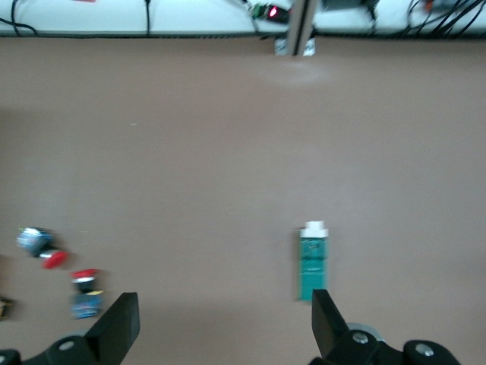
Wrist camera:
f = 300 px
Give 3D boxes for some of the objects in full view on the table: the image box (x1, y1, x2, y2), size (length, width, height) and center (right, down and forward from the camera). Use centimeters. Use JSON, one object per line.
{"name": "blue bottle with red cap", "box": [17, 227, 68, 269], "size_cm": [9.1, 4.6, 3.1], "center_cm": [-35.6, 11.6, 52.9]}

